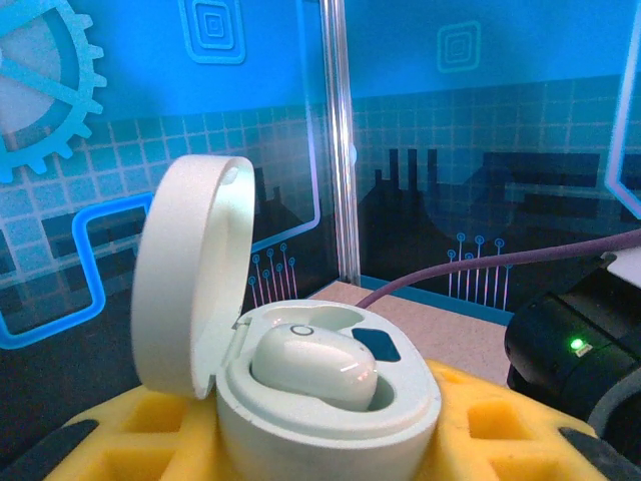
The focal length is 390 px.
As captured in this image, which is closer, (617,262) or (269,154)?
(617,262)

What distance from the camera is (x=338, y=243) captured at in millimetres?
935

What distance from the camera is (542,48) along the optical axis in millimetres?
587

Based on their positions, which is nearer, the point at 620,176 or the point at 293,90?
the point at 620,176

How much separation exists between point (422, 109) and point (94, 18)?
0.543m

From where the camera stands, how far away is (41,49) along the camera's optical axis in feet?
1.522

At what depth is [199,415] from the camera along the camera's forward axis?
69mm

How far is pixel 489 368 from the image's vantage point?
0.585 m

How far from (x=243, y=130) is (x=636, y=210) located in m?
0.635

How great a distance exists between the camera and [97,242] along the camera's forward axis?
1.769ft

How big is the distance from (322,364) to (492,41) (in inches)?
28.12

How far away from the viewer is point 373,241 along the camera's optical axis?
0.914m

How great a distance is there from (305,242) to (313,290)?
122mm

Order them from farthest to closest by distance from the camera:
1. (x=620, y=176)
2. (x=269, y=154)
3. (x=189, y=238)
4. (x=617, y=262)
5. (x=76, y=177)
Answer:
(x=269, y=154), (x=620, y=176), (x=76, y=177), (x=617, y=262), (x=189, y=238)

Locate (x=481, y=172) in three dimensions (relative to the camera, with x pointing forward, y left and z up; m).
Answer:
(0.703, -0.291, 0.121)

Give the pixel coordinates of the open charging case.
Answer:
[331,411]

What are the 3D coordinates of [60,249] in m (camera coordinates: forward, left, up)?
(0.507, 0.341, -0.012)

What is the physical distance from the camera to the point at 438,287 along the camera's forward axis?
0.835 meters
